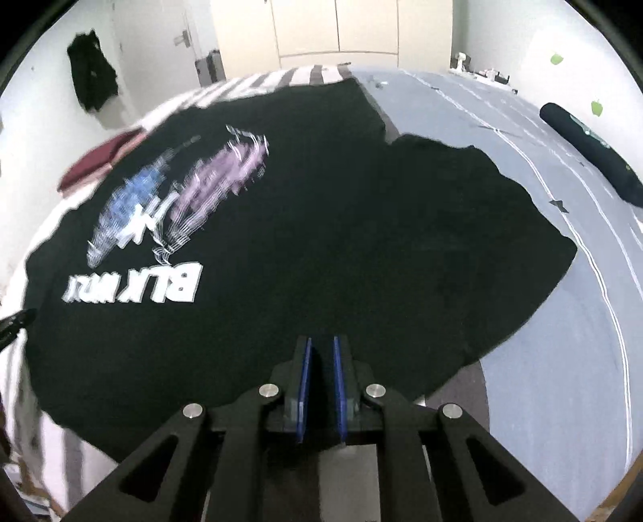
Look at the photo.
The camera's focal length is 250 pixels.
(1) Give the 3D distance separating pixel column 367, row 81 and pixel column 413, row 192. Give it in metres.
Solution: 0.575
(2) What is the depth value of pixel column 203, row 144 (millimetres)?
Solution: 311
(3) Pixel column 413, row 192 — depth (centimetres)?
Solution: 20.1
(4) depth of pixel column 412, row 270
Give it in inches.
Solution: 6.2
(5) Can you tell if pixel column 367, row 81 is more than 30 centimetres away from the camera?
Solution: yes
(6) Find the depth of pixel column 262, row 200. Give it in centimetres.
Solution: 20.8
